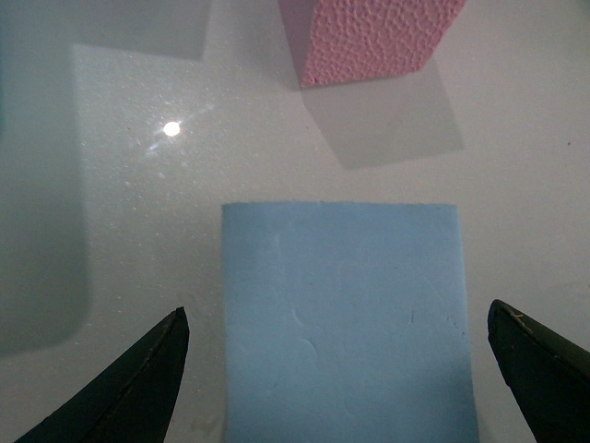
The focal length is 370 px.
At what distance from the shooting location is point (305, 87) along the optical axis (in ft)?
0.564

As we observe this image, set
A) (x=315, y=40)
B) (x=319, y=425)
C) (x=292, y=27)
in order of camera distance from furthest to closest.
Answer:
(x=292, y=27) → (x=315, y=40) → (x=319, y=425)

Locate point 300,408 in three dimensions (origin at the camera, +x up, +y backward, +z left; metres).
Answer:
(-0.038, -0.077, -0.001)

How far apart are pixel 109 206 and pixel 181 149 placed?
0.124ft

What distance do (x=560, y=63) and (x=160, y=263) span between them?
22.1 centimetres

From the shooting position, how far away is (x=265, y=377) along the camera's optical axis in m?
0.078

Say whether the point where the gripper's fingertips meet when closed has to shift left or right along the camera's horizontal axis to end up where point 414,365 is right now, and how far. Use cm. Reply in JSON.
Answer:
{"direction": "right", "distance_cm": 1.8}

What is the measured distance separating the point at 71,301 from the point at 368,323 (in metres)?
0.116

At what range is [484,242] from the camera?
162mm

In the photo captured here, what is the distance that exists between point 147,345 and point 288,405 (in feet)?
0.111

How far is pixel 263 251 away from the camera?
0.084m

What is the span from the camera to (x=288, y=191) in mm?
159

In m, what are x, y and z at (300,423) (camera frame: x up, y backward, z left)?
(-0.041, -0.076, -0.001)

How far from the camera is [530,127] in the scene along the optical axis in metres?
0.179

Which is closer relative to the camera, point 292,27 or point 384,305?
point 384,305

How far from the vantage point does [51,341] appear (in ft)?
0.442

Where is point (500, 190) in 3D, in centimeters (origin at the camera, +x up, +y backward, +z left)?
(1.7, -16.9, -9.5)

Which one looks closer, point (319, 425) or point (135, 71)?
point (319, 425)

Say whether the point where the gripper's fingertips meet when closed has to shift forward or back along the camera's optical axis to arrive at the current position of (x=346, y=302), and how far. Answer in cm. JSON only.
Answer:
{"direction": "back", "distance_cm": 1.9}

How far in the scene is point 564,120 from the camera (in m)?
0.183

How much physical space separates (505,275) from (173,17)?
0.636 feet

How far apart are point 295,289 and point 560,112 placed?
0.596ft

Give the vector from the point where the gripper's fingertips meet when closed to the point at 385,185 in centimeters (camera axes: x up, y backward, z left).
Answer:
(4.0, -6.3, -3.2)

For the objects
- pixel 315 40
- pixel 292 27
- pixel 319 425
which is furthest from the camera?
pixel 292 27

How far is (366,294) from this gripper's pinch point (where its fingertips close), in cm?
2.0

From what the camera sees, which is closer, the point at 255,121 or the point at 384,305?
the point at 384,305

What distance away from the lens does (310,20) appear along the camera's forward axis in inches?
5.21
